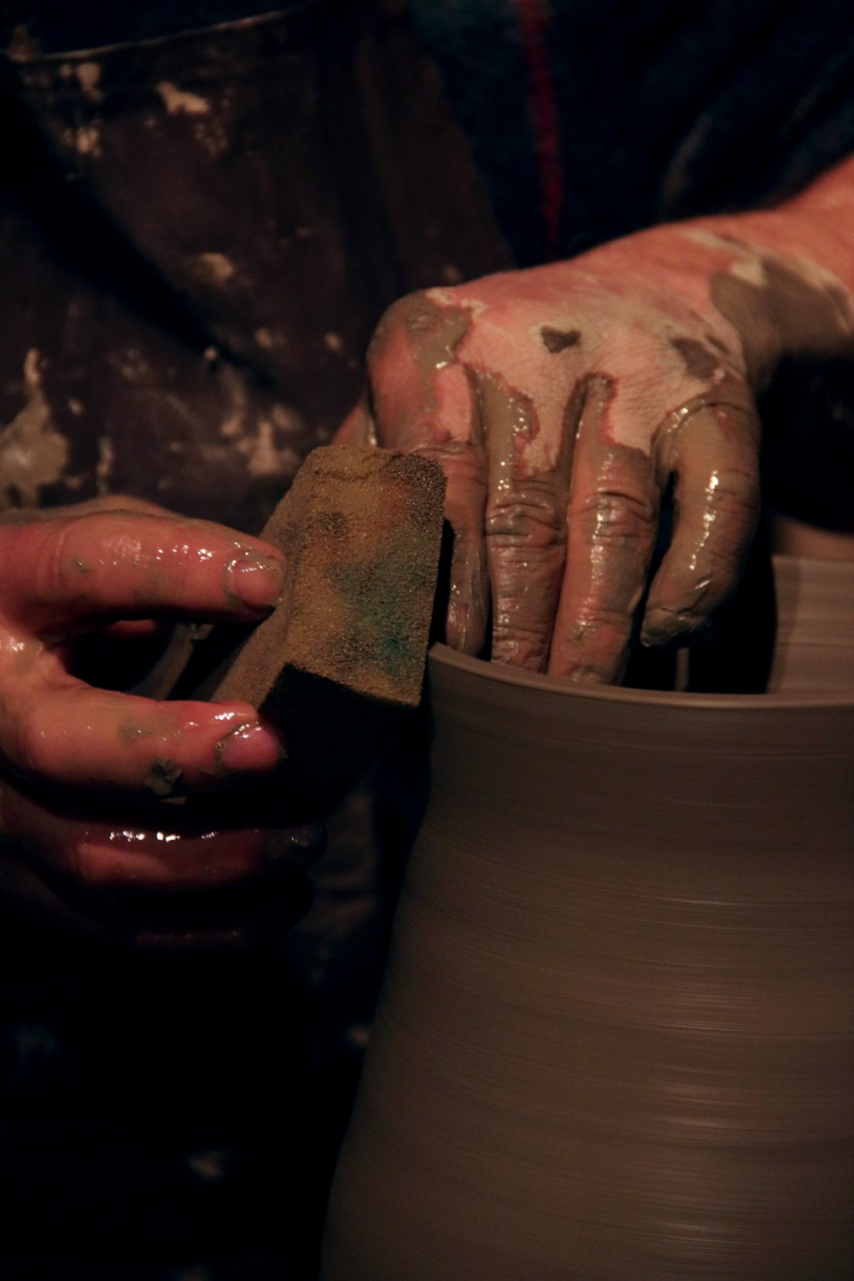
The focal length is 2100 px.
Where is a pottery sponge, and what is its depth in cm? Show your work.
Position in the image: (343, 615)
Edges: (300, 812), (382, 451)
Apparent size = √((382 - 300)² + (812 - 451)²) = 370 px
True size ≈ 9.0 cm
Depth = focal length × true size / apparent size = 2100 × 9.0 / 370 = 51.1 cm
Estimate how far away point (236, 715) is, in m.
0.53
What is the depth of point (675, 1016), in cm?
50.1
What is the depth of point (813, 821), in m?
0.49
